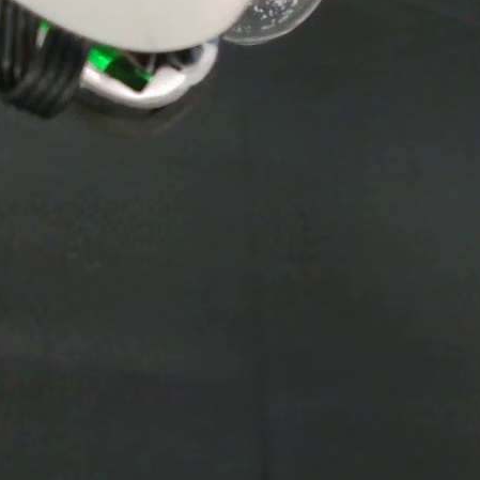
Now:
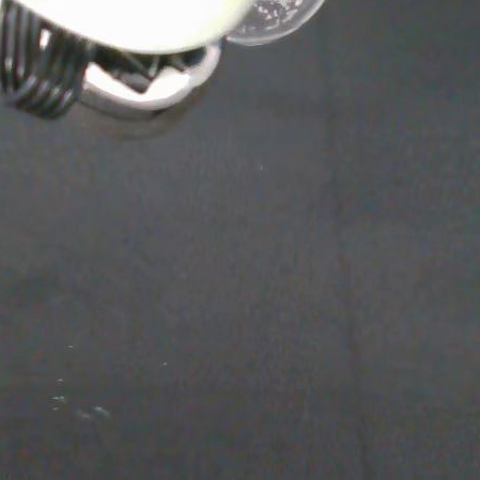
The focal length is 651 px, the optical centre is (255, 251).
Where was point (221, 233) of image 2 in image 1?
[173, 169]
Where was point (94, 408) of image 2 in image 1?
[94, 264]
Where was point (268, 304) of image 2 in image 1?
[204, 217]
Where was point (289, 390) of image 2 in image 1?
[216, 269]
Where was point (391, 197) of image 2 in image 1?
[282, 163]
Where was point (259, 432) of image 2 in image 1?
[198, 289]
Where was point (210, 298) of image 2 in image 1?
[166, 209]
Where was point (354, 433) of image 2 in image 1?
[255, 296]
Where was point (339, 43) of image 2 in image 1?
[251, 57]
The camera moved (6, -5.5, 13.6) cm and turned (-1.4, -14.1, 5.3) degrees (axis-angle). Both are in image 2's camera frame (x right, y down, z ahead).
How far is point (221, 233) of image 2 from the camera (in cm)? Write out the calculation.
Match in image 1: (173, 169)
Lens distortion: small
Corrected for the turn = (173, 169) rotated by (1.4, 14.1, -5.3) degrees = (326, 153)
Parallax in x = 326 - 221 = 105 px
Pixels from centre = 326 - 255 = 71 px
Depth = (focal length × move right - pixels from centre × move ahead) / parallax = (651 × 6 - 71 × 13.6) / 105 = (3906 - 965.6) / 105 = 2940.4 / 105 = 28.0 cm
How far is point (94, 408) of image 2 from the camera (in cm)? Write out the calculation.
Match in image 1: (94, 264)
Lens distortion: small
Corrected for the turn = (94, 264) rotated by (1.4, 14.1, -5.3) degrees = (258, 255)
Parallax in x = 258 - 94 = 164 px
Pixels from centre = 258 - 255 = 3 px
Depth = (focal length × move right - pixels from centre × move ahead) / parallax = (651 × 6 - 3 × 13.6) / 164 = (3906 - 40.8) / 164 = 3865.2 / 164 = 23.6 cm
